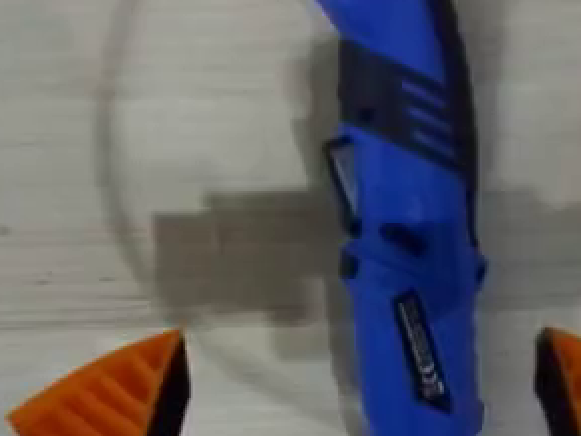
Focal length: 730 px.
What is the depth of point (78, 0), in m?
0.253
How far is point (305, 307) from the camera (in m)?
0.300
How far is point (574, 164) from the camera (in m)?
0.287
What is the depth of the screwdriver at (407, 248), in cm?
26.3
